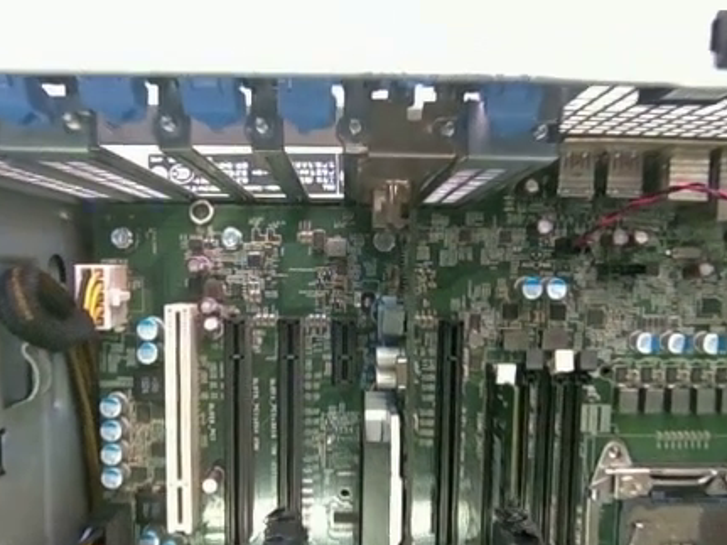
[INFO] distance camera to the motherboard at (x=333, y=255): 0.26 m.
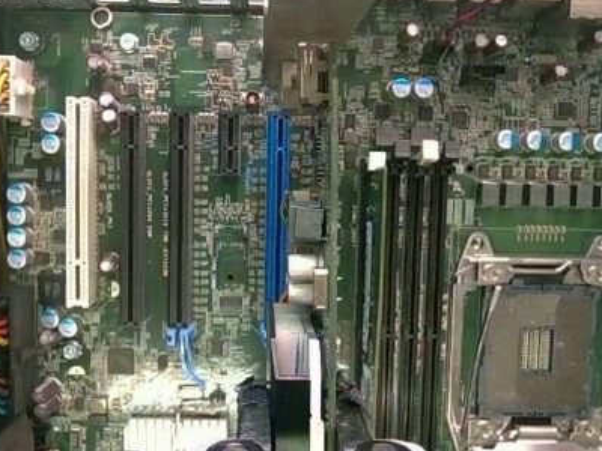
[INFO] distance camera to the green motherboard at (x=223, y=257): 0.25 m.
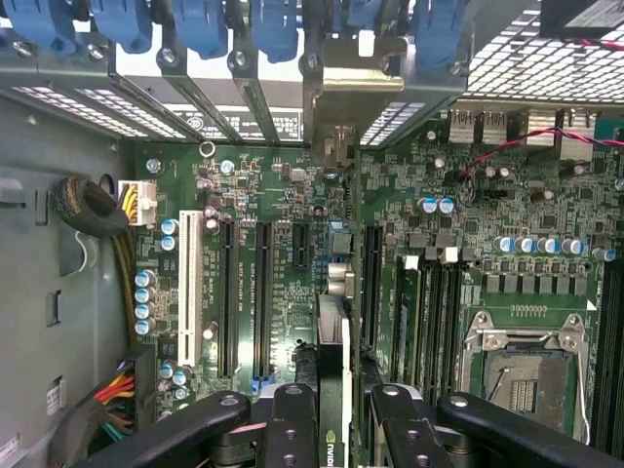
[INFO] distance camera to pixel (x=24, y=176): 0.14 m.
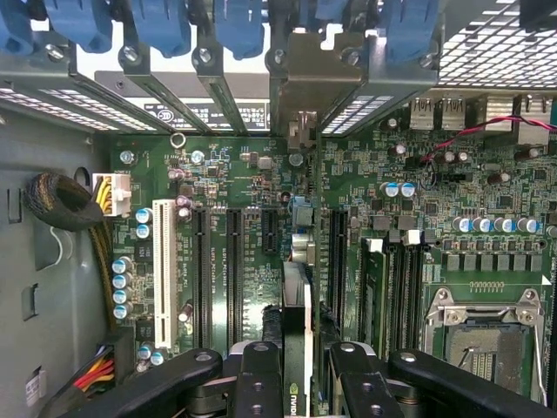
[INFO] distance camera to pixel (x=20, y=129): 0.14 m.
